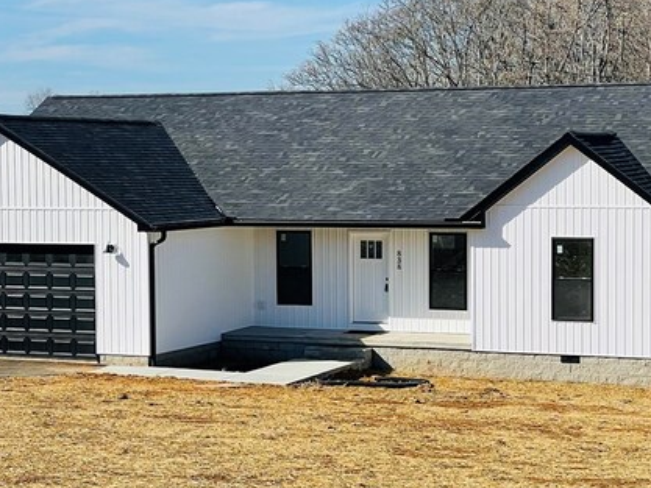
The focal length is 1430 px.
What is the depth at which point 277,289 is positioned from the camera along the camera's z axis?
28232 millimetres

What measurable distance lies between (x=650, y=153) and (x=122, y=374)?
33.5 feet

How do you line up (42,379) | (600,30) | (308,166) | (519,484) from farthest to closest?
(600,30)
(308,166)
(42,379)
(519,484)

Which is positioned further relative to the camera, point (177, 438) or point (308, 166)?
point (308, 166)

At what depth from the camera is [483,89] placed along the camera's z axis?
30.2 m

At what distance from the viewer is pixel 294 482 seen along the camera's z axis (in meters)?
15.3

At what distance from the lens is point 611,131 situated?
26917 millimetres

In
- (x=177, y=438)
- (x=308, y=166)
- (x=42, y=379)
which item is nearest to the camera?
(x=177, y=438)

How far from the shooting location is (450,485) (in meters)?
15.2

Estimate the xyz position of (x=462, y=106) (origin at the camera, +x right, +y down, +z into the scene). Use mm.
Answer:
(2846, -2845, 29615)

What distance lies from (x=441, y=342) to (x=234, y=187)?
546cm

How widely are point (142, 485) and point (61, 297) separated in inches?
454

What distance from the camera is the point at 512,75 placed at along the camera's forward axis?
59622 mm

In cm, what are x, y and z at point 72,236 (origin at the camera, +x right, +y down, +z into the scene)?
(-457, -14, 2594)

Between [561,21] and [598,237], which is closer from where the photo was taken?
[598,237]

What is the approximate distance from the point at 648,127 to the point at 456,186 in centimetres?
377

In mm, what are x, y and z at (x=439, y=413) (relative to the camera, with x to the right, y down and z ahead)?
(1672, 2496, 20885)

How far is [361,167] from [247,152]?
2.84m

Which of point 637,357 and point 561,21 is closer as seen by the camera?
point 637,357

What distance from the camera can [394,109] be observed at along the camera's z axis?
99.2 feet

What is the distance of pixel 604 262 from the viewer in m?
24.2

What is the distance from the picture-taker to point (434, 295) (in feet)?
88.2

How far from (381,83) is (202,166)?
3349 cm
